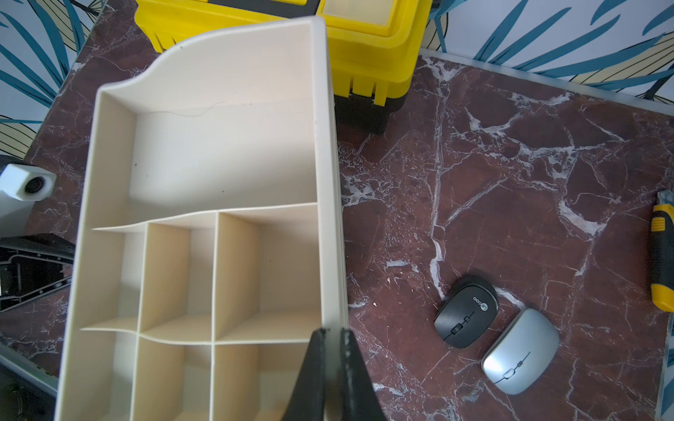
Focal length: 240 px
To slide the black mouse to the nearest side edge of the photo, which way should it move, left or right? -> right
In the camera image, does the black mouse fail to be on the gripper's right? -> no
